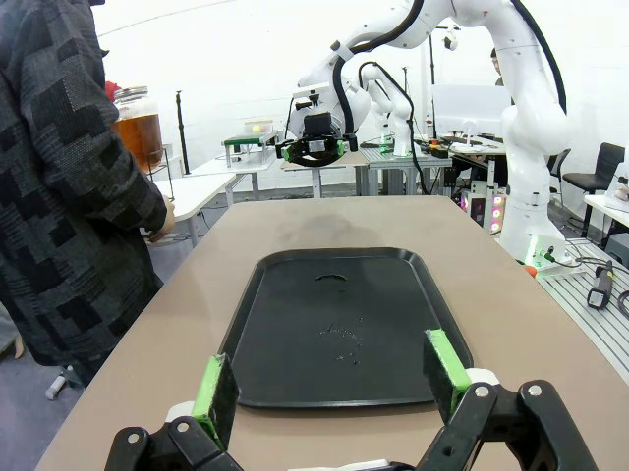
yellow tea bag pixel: Not in frame
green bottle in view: N
lens-to-point at (x=486, y=175) distance (mm): 2555
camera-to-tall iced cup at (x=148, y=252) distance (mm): Can't see any tall iced cup
the point at (x=324, y=391) observed depth (mm): 327
pixel of the black tray: (x=339, y=324)
